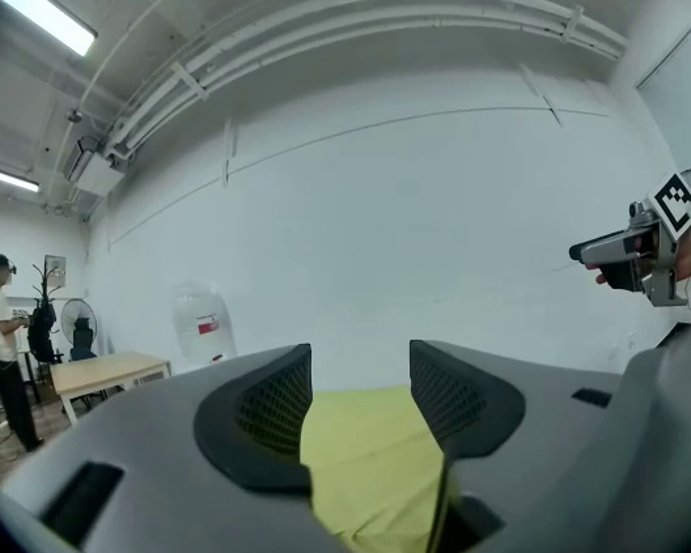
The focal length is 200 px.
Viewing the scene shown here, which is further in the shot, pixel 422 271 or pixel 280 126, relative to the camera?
pixel 280 126

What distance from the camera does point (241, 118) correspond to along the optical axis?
1.198 metres

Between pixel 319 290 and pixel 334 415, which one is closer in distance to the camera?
pixel 334 415

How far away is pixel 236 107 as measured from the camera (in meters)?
1.216

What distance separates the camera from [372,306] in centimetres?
98.6

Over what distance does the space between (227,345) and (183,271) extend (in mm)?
673

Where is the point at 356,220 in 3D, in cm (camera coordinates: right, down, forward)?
(5.7, -29.5, 100.3)

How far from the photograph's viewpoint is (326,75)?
104.8 cm

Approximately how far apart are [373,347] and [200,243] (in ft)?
4.397

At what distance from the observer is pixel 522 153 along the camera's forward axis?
30.34 inches

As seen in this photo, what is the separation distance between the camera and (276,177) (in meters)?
1.110

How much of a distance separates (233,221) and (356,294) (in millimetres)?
926

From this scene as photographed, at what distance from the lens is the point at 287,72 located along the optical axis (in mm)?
1122

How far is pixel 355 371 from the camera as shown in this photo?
1003mm

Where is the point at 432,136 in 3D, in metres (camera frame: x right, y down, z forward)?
(0.499, -0.799, 0.900)

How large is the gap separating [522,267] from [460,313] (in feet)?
1.392

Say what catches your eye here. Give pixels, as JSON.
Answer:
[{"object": "tablecloth", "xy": [363, 467]}]
